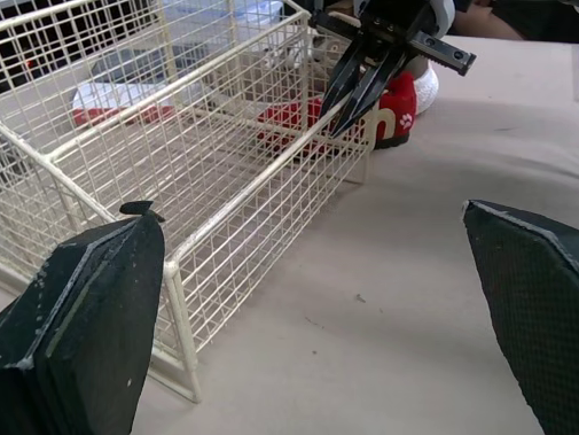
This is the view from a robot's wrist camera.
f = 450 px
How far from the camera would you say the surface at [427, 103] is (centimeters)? It's 50.3 cm away.
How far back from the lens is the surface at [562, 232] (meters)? It's about 0.076 m away.
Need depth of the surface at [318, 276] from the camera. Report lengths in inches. 12.5 in.
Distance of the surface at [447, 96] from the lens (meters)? Around 0.532 m.
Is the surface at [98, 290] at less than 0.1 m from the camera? Yes
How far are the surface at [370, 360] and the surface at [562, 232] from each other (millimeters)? My estimate is 202 mm.
